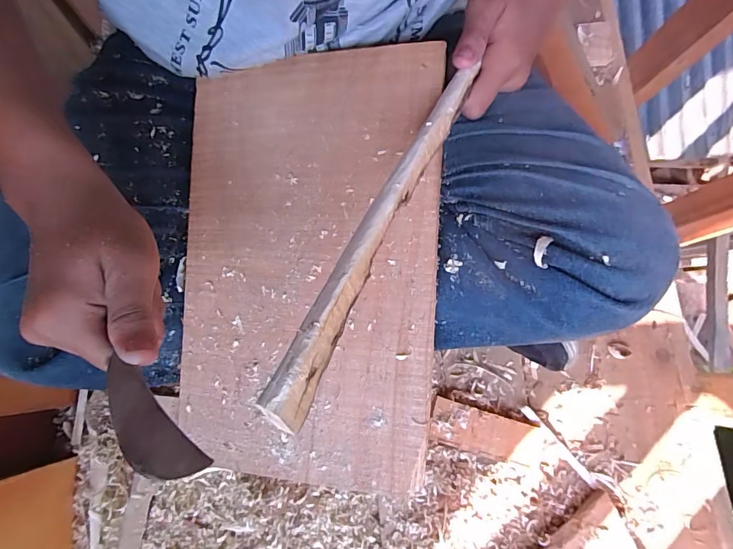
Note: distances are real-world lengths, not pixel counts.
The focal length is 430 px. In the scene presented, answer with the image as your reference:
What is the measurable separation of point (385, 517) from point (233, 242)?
13.42 inches

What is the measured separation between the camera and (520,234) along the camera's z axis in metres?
0.298

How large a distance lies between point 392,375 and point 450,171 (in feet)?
0.517

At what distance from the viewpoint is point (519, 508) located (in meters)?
0.476

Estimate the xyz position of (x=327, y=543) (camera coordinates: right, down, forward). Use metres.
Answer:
(-0.043, 0.288, 0.455)

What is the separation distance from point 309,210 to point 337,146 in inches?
2.07

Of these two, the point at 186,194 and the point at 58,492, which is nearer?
the point at 186,194

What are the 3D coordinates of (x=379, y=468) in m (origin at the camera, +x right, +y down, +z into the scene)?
(0.008, 0.137, 0.304)

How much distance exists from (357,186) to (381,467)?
204 millimetres

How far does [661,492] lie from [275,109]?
55.5 cm

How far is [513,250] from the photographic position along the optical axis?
0.976 feet

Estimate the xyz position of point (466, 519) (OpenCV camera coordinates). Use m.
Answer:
(0.106, 0.264, 0.472)

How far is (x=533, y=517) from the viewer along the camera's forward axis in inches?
18.66

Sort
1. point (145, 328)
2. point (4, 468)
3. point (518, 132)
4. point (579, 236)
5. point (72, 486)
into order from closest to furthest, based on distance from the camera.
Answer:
1. point (145, 328)
2. point (579, 236)
3. point (518, 132)
4. point (4, 468)
5. point (72, 486)

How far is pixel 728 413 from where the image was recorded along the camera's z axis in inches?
19.32

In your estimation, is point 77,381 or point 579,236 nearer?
point 579,236

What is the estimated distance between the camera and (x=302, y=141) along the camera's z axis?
1.065 feet

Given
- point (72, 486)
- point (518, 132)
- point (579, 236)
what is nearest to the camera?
point (579, 236)

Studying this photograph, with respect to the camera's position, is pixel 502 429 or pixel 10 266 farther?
pixel 502 429

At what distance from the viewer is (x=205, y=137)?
34.7 cm

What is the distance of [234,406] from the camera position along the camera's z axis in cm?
32.6

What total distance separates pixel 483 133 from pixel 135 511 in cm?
49.6

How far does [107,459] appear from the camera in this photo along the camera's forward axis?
0.438 meters
